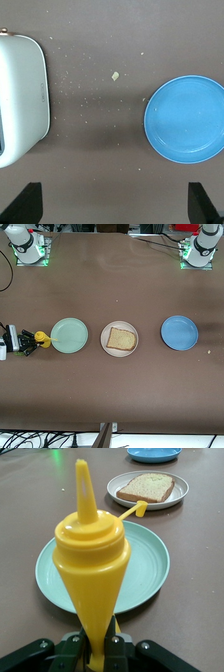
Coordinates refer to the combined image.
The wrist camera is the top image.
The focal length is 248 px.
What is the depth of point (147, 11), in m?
0.515
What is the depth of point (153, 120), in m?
0.549
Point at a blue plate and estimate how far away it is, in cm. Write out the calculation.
Position in the image: (189, 119)
Endpoints: (190, 75), (190, 163)
Span in pixels = 163 - 75 = 88 px
Physical span ≈ 19.9 cm
Distance = focal length · physical span / span in pixels = 248 · 19.9 / 88 = 56.1 cm
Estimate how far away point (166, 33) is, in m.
0.523
